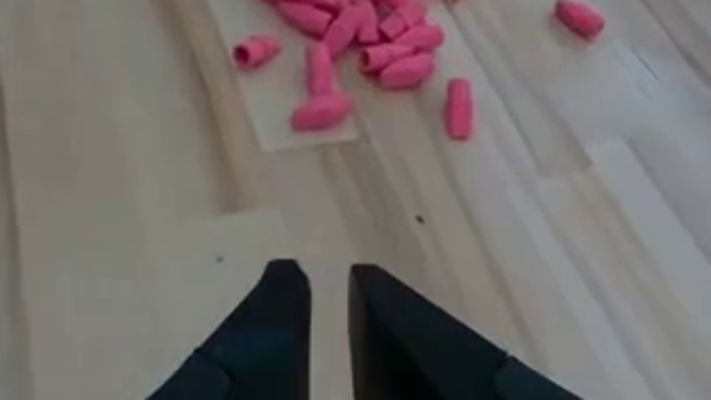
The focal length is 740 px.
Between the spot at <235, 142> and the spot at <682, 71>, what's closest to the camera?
the spot at <235, 142>
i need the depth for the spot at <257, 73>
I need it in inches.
roughly 12.1 inches
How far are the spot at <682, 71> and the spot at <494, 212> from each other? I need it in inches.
roughly 5.8 inches
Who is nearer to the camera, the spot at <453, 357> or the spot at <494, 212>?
the spot at <453, 357>
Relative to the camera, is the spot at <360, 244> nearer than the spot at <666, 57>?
yes
